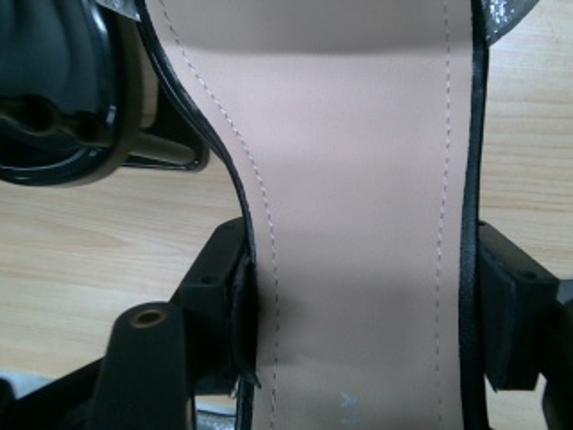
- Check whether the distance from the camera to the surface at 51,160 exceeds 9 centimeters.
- Yes.
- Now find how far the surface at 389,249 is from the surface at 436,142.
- About 2.1 centimeters.
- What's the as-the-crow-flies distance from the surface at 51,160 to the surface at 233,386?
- About 19.0 centimeters.
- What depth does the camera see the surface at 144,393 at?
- About 5.1 centimeters.
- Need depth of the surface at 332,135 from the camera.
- About 7.2 centimeters.
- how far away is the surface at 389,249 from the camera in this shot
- About 7.0 centimeters.
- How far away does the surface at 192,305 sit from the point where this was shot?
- About 6.8 centimeters.
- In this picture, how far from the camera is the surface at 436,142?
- About 6.9 centimeters.
